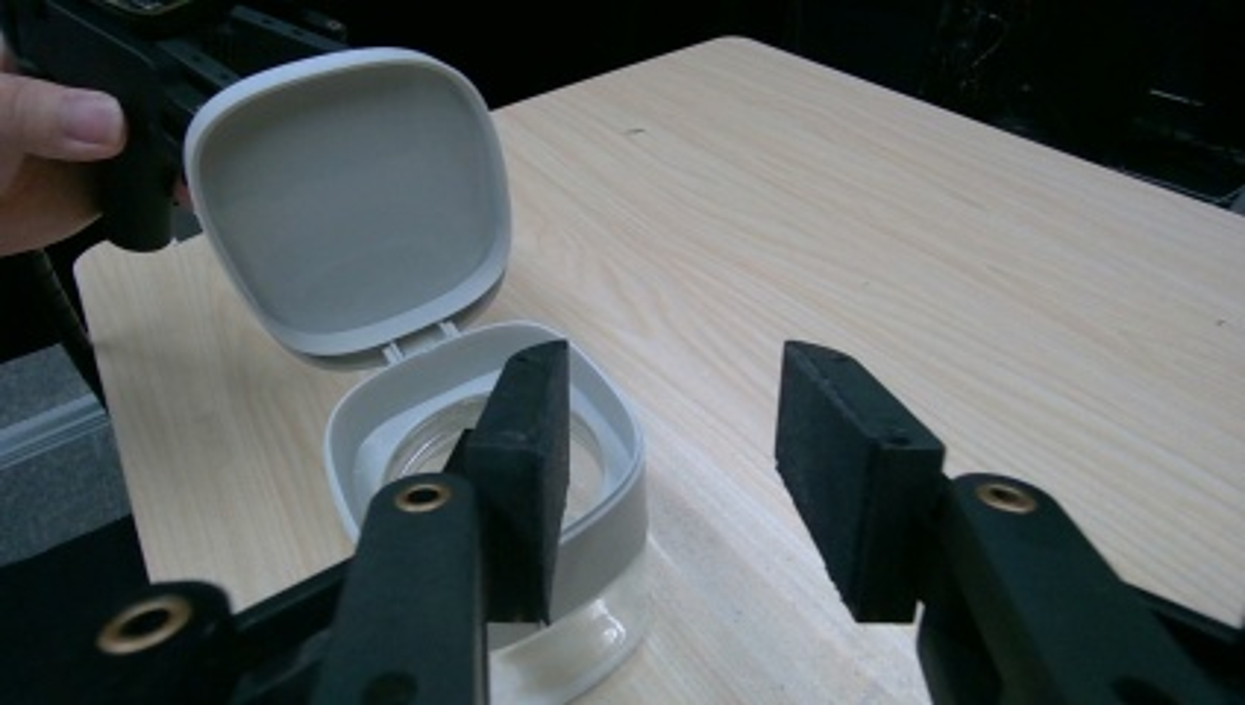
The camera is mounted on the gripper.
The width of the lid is 7.4 centimetres.
